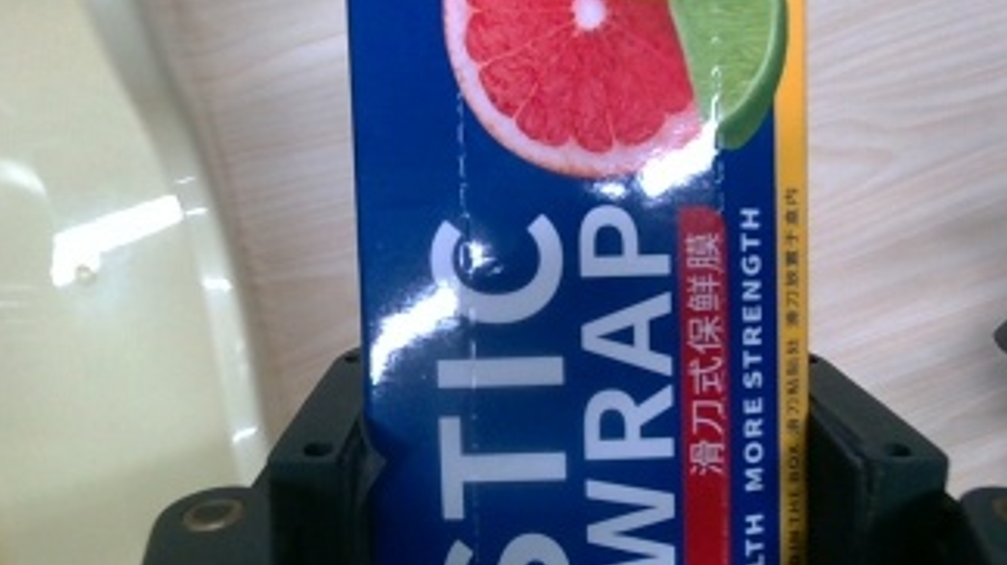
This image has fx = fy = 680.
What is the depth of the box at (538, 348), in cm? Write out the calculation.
True span ~ 5.3 cm
Edges: (362, 350), (807, 345)
Apparent span = sqrt((807 - 362)**2 + (350 - 345)**2) = 445 px
Distance = focal length * true span / apparent span = 680 * 5.3 / 445 = 8.1 cm
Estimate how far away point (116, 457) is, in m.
0.317
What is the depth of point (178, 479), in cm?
32.5
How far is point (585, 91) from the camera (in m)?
0.079
